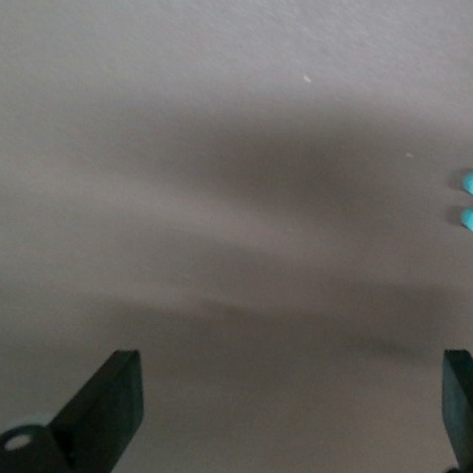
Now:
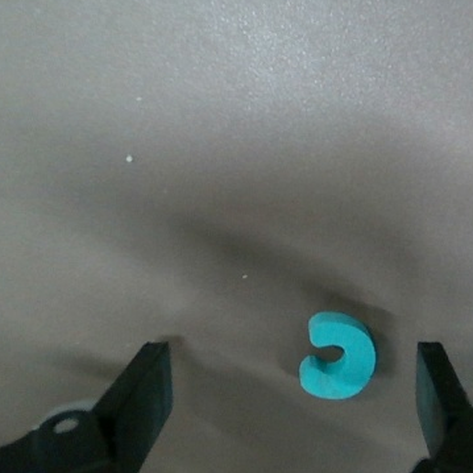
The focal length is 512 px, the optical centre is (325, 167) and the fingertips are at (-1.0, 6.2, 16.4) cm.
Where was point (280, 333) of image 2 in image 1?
[443, 193]
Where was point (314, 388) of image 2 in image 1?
out of view
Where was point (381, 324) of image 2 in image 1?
out of view
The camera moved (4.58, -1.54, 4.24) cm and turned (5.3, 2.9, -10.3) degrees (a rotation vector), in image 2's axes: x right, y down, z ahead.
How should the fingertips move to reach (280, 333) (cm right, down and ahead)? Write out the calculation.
Same point in image 1: (443, 193)
Lens distortion: small
With the camera's turn undone = (443, 193) rotated by (-5.3, -2.9, 10.3) degrees = (406, 259)
Parallax in x = 406 - 280 = 126 px
Pixels from centre = 406 - 325 = 81 px
Depth = (focal length · move right - pixels from centre · move ahead) / parallax = (512 · 4.58 - 81 · 4.24) / 126 = (2344.96 - 343.44) / 126 = 2001.52 / 126 = 15.9 cm
Right of the camera = (x - centre x) · depth / focal length = (280 - 325) · 15.9 / 512 = -1.4 cm
Down from the camera = (y - centre y) · depth / focal length = (333 - 167) · 15.9 / 512 = 5.2 cm
Offset = (right, down, depth) - fingertips = (-1.4, 5.2, 15.9) - (-1.0, 6.2, 16.4) = (-0.4, -1.0, -0.5) cm
Between the fingers? maybe
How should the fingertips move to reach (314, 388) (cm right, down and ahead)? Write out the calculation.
Same point in image 1: out of view, so can't triangulate
Estimated depth ≈ 15.2 cm
Right of the camera = (x - centre x) · depth / focal length = (314 - 325) · 15.2 / 512 = -0.3 cm
Down from the camera = (y - centre y) · depth / focal length = (388 - 167) · 15.2 / 512 = 6.6 cm
Offset = (right, down, depth) - fingertips = (-0.3, 6.6, 15.2) - (-1.0, 6.2, 16.4) = (0.7, 0.4, -1.2) cm
Between the fingers? yes
